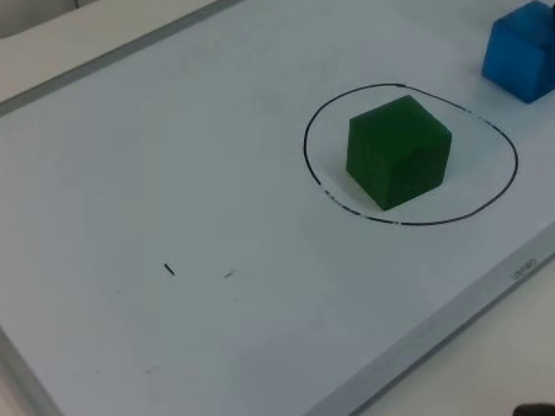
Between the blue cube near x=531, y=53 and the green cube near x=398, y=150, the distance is 16.9 cm.
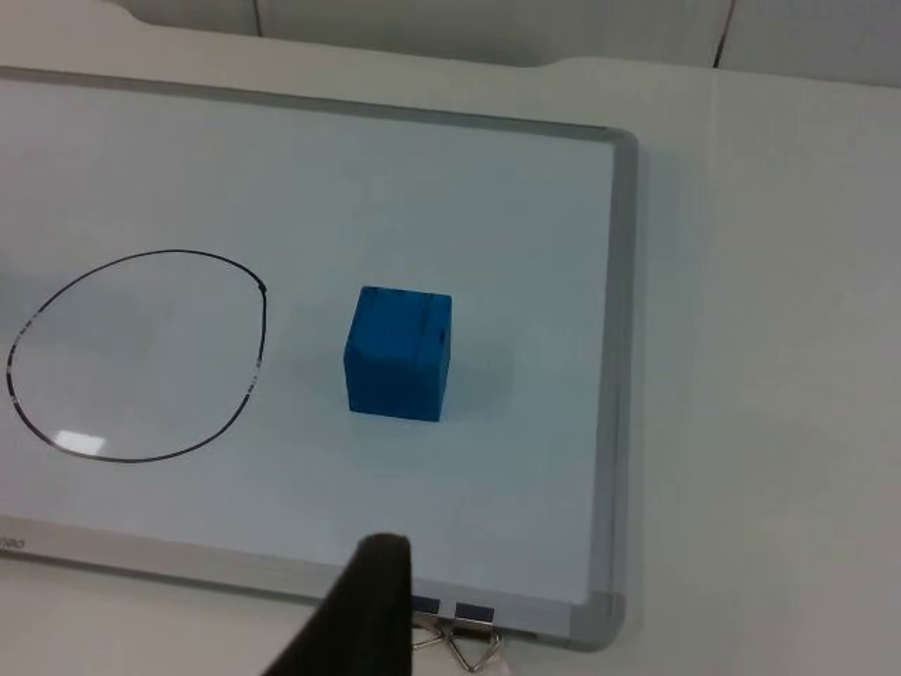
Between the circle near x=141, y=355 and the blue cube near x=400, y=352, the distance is 16.7 cm.
